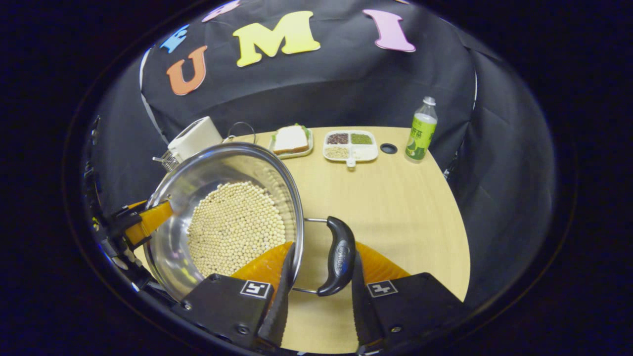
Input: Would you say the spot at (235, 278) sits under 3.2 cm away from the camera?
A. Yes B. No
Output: B
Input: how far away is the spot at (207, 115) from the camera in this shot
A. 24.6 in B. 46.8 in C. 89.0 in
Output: A
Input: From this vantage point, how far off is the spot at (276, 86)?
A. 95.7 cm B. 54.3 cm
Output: B
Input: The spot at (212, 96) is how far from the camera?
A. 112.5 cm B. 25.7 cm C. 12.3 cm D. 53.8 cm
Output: D
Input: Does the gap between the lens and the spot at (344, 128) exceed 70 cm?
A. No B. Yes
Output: A
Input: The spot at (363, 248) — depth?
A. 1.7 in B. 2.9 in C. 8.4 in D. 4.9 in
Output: D
